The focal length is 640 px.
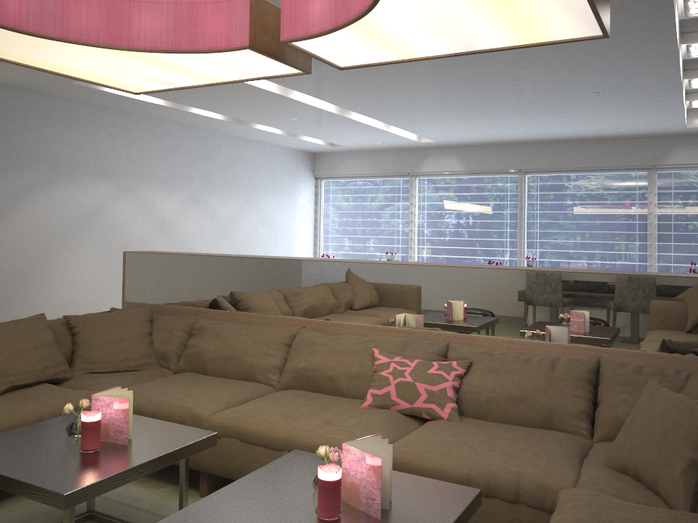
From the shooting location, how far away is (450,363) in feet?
9.10

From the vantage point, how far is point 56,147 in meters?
6.54

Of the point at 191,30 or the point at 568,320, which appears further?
the point at 568,320

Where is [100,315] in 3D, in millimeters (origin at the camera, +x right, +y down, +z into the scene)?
(-1364, 296, 3535)

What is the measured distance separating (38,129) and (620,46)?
541 centimetres

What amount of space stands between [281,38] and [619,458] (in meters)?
1.91

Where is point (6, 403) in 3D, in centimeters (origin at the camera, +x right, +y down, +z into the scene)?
(-148, 61, 281)

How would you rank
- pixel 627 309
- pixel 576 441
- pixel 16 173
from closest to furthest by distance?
pixel 576 441 → pixel 627 309 → pixel 16 173

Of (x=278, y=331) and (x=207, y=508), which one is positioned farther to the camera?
(x=278, y=331)

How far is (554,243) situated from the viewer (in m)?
9.30

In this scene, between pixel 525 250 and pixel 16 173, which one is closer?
pixel 16 173

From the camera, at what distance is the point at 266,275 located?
363cm

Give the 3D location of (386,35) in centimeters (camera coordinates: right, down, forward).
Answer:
(14, -85, 235)

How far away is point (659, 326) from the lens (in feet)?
8.82

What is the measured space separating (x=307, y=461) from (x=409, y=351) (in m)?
0.93

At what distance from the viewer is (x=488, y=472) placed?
2190 mm

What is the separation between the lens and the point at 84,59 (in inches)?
109

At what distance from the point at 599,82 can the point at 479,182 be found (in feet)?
14.1

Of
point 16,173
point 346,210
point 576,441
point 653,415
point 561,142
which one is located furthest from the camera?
point 346,210

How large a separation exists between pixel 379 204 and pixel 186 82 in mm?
7544

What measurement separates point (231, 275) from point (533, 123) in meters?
5.14

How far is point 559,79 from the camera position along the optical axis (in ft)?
17.8

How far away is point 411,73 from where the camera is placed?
5.28 m
